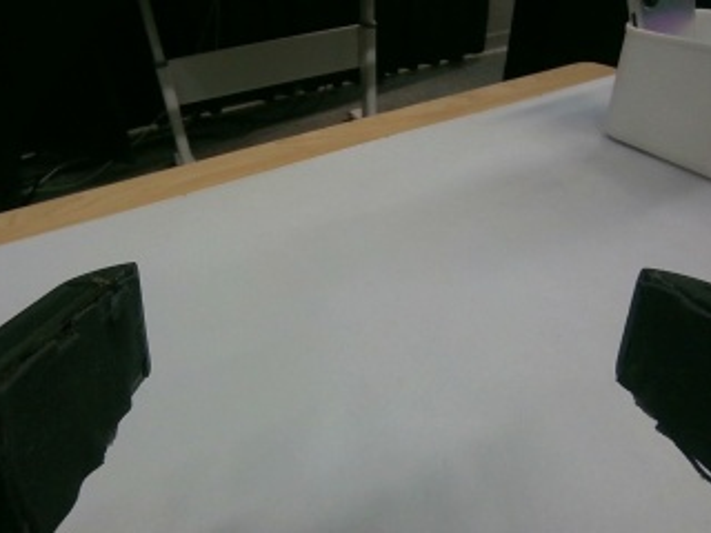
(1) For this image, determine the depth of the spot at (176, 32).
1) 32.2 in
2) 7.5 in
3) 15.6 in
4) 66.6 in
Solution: 4) 66.6 in
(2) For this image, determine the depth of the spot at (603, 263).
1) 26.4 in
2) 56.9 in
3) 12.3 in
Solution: 3) 12.3 in
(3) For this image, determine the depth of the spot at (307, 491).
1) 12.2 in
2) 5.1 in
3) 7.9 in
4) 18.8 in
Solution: 3) 7.9 in
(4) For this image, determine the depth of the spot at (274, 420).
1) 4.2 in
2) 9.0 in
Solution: 2) 9.0 in
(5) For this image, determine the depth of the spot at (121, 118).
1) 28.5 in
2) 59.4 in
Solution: 2) 59.4 in
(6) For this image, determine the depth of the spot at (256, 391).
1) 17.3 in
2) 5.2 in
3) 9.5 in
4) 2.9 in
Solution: 3) 9.5 in
